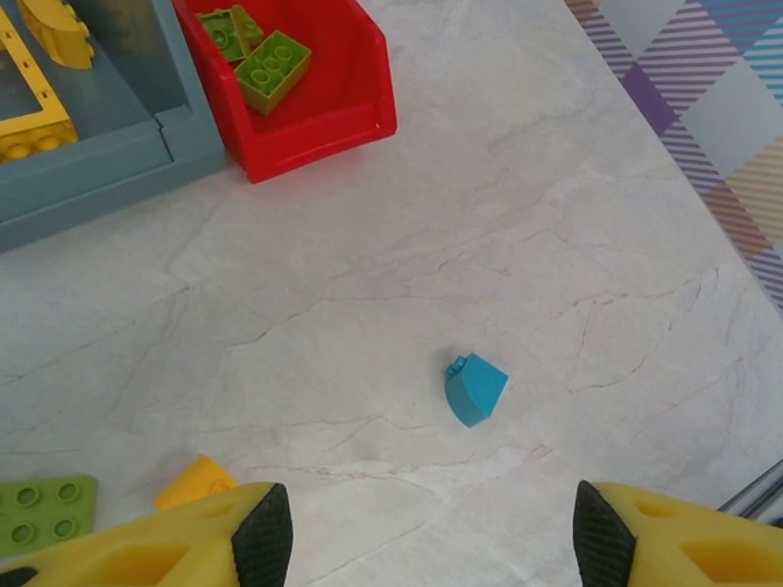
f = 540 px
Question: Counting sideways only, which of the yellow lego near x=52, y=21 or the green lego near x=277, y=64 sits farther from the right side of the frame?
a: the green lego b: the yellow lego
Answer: b

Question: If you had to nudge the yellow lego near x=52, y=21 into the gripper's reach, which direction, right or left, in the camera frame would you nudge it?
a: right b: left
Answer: a

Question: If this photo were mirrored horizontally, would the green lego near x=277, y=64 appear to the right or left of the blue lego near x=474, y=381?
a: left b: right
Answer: b

